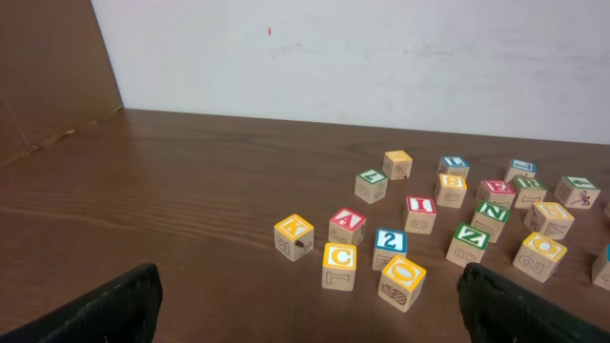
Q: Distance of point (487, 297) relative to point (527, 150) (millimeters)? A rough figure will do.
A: 560 mm.
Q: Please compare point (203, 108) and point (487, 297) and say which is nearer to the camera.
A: Point (487, 297).
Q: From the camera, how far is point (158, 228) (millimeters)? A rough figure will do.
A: 356 mm.
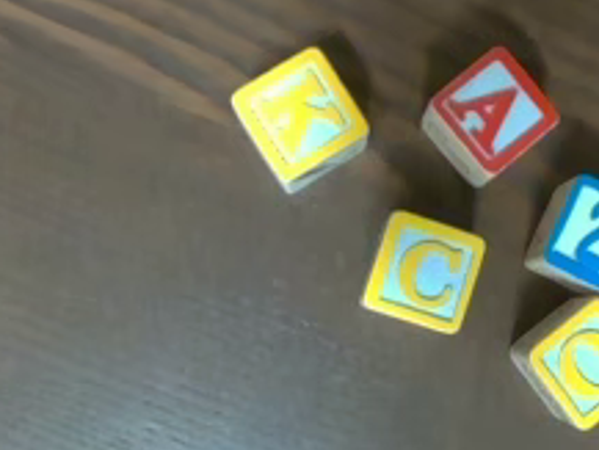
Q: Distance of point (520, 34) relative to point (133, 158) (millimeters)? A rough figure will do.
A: 132 mm.
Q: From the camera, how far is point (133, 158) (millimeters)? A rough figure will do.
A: 296 mm.
